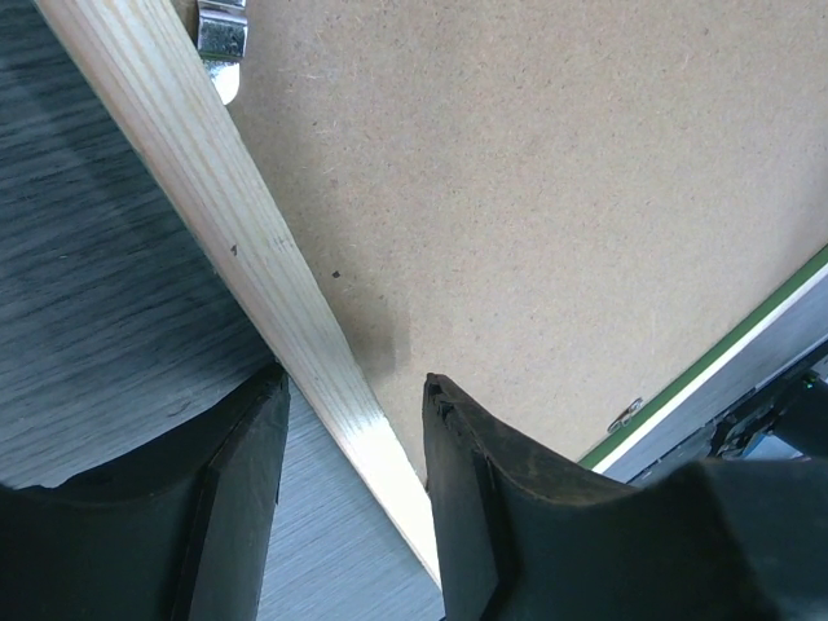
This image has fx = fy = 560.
1. Could you tell me how far to the left or right the metal clip at column 216, row 57 is from the fingers in m? A rough figure will do.
0.02 metres to the left
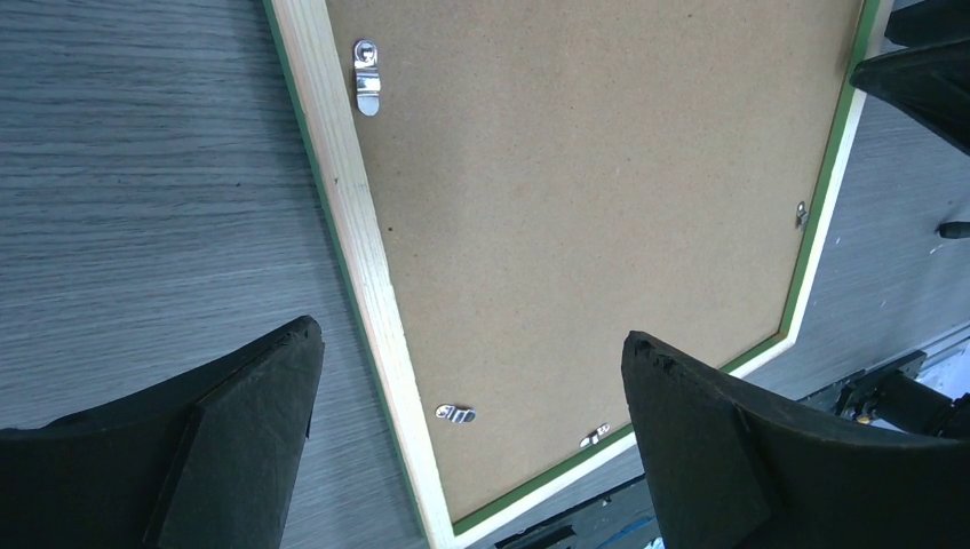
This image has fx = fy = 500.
2. Could you tell me how far to the left or right the small metal clip at column 459, row 414 is from the fingers in m? A rough figure will do.
0.01 metres to the left
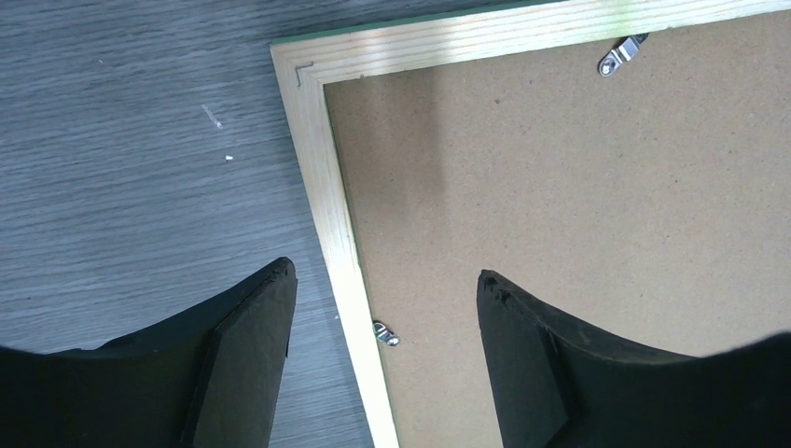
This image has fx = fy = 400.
3. Could you tell me how far to the left or right the small metal clip at column 621, row 53 is from the fingers in m? A rough figure will do.
0.10 metres to the right
